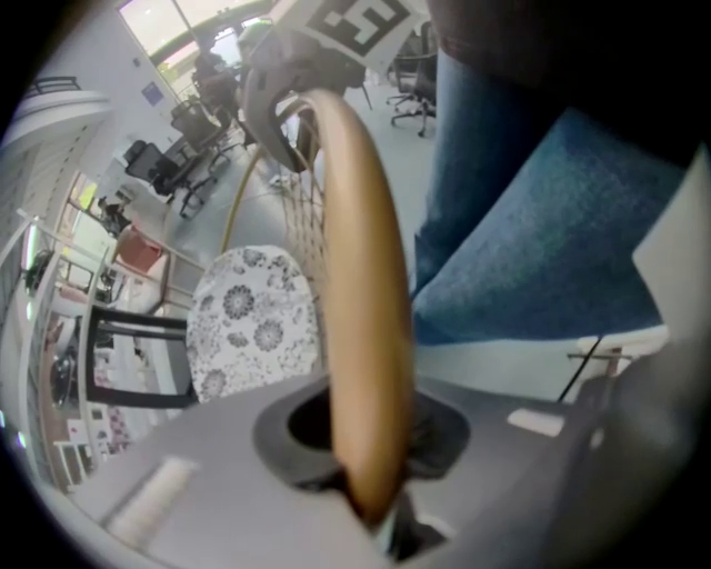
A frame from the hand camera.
Can you see whether the spot at (294, 288) or the spot at (300, 392) is farther from the camera? Answer: the spot at (294, 288)
Range to the spot at (274, 258)? Answer: 33.4 cm
Along the viewing direction, how far away is the spot at (258, 355)? Answer: 30.5 cm
I'd like the distance from the camera to the spot at (270, 323). Answer: 32.0 cm
camera to the spot at (276, 268) distance pls Answer: 33.4 cm
